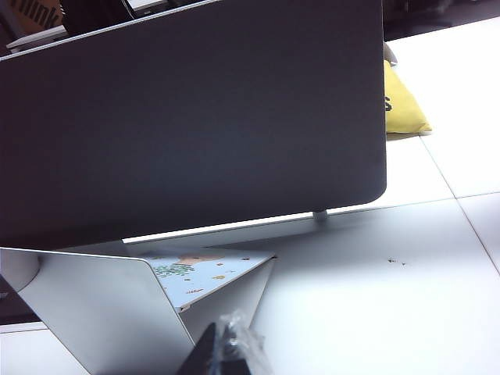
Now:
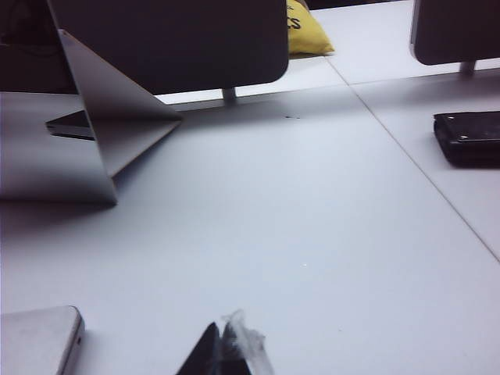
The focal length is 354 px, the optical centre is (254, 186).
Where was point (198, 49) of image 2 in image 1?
[290, 187]
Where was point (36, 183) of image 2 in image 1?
out of view
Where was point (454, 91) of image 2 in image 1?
out of view
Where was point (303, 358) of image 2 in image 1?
out of view
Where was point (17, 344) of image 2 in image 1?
out of view
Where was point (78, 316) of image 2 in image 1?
out of view
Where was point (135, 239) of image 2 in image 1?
out of view
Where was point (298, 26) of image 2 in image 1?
[390, 108]
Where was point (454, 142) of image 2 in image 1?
out of view
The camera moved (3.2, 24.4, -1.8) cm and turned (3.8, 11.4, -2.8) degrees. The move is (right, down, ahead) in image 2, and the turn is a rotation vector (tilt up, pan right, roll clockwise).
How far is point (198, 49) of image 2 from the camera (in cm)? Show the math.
Match in image 1: (290, 187)
Lens distortion: small
Corrected for the turn = (290, 187) rotated by (-3.8, -11.4, 2.8) degrees = (219, 211)
Disparity in y = 211 − 49 = 162 px
Pixels from centre = 211 − 186 = 25 px
Depth = (focal length × move down − pixels from centre × move ahead) ÷ disparity = (354 × 24.4 − 25 × (-1.8)) ÷ 162 = (8637.6 − (-45)) ÷ 162 = 8682.6 ÷ 162 = 53.6 cm
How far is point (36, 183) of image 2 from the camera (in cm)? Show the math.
Match in image 1: out of view, so can't triangulate
Depth ≈ 39.0 cm
